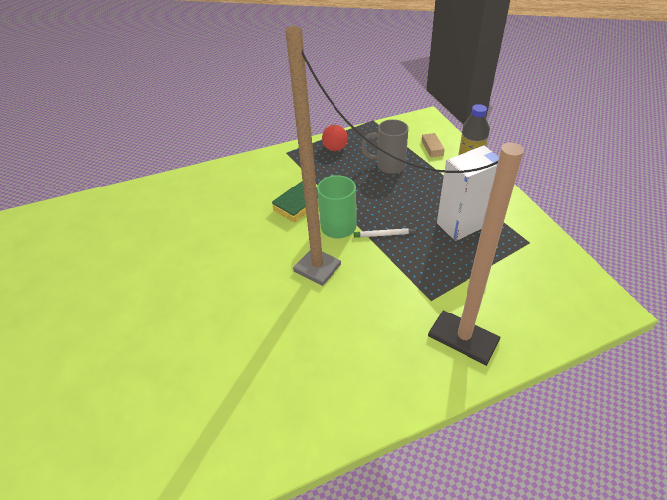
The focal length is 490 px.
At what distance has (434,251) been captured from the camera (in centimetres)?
95.6

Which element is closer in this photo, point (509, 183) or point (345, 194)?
point (509, 183)

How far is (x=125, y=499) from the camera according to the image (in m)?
0.674

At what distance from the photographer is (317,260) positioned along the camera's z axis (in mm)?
909

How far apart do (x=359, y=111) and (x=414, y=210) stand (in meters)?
1.940

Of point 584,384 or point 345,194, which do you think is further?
point 584,384

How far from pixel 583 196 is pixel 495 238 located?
1912mm

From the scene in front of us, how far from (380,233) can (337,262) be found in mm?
116

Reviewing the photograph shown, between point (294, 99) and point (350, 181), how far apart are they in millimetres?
302

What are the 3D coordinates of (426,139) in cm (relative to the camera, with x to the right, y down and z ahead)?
(22.6, -26.9, 118.8)

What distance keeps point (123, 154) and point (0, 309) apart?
74.13 inches

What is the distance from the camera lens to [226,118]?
283.5 centimetres

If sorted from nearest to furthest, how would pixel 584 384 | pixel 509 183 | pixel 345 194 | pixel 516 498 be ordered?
pixel 509 183, pixel 345 194, pixel 516 498, pixel 584 384

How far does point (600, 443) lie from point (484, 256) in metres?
1.178

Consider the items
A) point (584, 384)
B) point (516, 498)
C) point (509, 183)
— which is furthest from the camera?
point (584, 384)

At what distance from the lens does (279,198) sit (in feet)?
3.429

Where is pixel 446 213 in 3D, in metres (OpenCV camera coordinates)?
(0.223, -0.072, 0.963)

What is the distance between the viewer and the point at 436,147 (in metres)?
1.163

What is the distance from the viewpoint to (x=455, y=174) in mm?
885

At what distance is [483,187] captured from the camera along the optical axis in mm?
900

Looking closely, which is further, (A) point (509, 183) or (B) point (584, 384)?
(B) point (584, 384)

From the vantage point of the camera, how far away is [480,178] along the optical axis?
2.879ft

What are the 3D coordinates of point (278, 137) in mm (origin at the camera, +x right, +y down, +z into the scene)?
(-293, -606, 2687)
